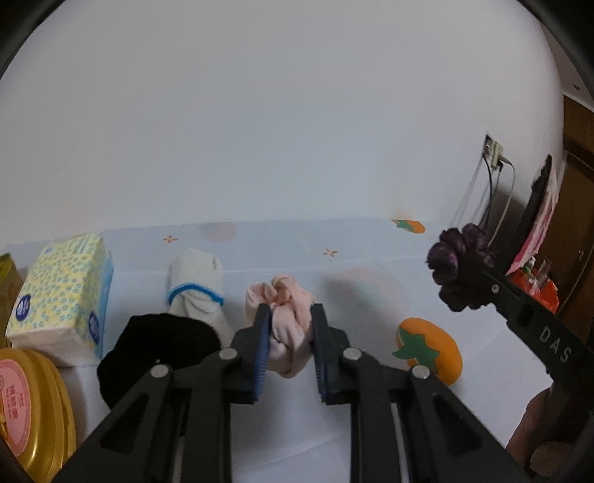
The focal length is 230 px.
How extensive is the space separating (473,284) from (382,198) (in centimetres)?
31.2

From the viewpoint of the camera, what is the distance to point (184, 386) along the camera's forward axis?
0.197 feet

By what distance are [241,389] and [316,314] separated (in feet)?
0.169

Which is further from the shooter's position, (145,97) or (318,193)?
(318,193)

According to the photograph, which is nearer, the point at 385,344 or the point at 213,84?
the point at 385,344

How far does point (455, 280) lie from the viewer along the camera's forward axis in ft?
0.386

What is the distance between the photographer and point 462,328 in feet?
0.658

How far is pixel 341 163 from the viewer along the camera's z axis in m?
0.323

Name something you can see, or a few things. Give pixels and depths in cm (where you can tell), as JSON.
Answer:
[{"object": "tissue pack", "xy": [61, 297]}, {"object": "rolled pink sock", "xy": [288, 316], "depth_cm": 10.5}, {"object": "blue band", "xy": [197, 288]}, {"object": "pink lid", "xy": [26, 405]}, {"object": "tablecloth", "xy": [371, 268], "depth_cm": 27.7}]

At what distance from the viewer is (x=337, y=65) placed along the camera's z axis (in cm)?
22.5

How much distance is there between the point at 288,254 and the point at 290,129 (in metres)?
0.165

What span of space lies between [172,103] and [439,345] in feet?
1.306

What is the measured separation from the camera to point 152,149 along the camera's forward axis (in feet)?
0.735

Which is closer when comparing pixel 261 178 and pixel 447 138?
pixel 261 178

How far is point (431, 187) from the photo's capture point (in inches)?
16.36

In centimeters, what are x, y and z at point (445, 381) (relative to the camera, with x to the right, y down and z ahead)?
(13.7, 11.6, 14.3)

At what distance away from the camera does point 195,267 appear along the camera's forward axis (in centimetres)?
17.3

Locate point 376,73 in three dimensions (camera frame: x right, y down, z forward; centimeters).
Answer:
(12.6, -26.5, 24.2)
